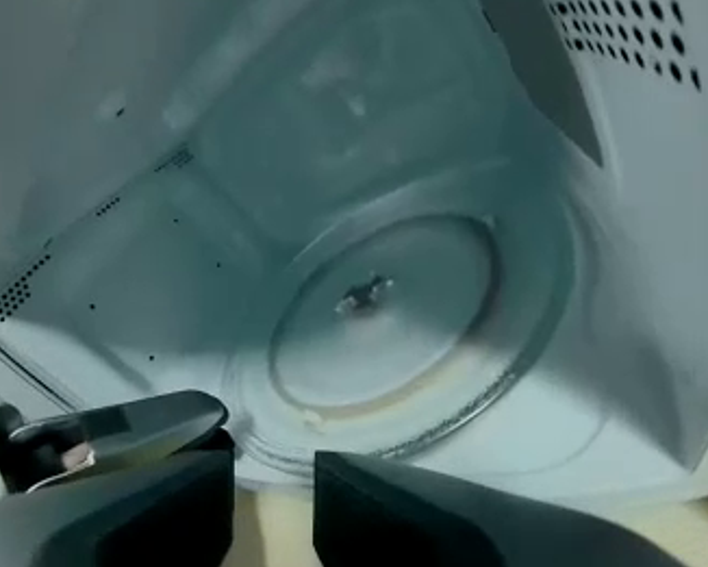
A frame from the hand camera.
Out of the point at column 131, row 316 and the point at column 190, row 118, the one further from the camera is the point at column 190, row 118.
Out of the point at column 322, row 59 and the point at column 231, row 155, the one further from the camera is the point at column 231, row 155.
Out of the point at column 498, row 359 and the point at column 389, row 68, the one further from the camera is the point at column 389, row 68.
